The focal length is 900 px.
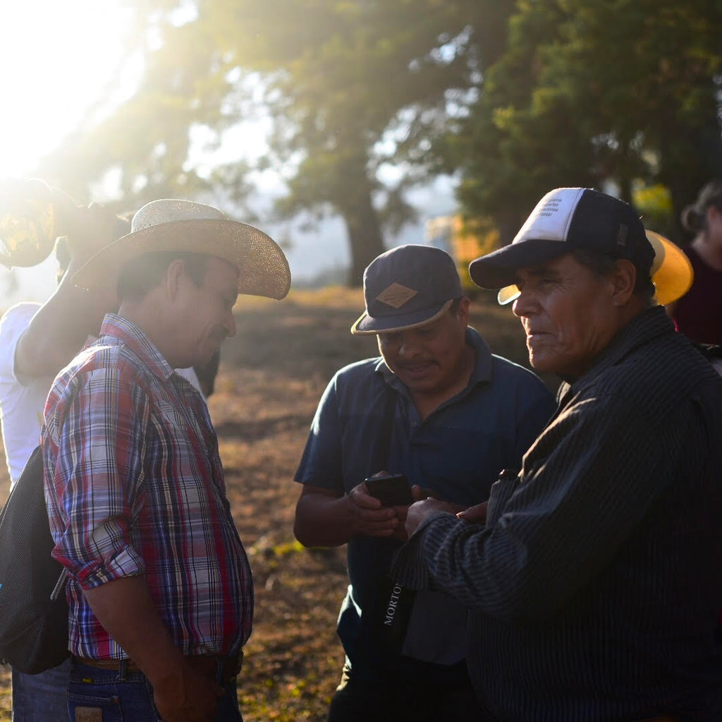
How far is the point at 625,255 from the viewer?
2123mm

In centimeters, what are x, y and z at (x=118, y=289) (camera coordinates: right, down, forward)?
(-67, -20, 248)

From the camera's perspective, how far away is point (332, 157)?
44.0 feet

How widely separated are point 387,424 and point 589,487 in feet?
4.22

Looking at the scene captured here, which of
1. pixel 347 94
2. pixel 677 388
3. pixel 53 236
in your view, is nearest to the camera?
pixel 677 388

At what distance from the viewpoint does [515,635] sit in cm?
212

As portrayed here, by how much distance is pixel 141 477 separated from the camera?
2.23 metres

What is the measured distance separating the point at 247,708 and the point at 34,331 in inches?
98.0

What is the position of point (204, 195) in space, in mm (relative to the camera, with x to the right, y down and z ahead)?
(-3519, -3701, 20297)

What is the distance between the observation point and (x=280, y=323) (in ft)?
49.9

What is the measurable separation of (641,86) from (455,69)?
4.10 metres

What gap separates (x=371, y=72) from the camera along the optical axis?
39.0 feet

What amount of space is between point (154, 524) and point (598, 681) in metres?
1.12

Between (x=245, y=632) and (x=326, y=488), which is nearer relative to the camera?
(x=245, y=632)

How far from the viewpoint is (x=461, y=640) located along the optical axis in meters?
2.87

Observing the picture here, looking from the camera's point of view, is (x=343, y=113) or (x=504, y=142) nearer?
(x=504, y=142)

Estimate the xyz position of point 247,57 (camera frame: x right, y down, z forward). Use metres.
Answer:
(-1.63, -4.38, 13.07)

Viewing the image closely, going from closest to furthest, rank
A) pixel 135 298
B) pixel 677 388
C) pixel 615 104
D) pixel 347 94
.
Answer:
pixel 677 388, pixel 135 298, pixel 615 104, pixel 347 94

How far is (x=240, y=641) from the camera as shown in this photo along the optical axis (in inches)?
95.1

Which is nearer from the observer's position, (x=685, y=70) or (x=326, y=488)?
(x=326, y=488)

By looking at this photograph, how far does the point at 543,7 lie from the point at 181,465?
863 centimetres

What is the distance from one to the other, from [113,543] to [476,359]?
147 centimetres

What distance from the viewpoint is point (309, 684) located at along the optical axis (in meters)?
4.76
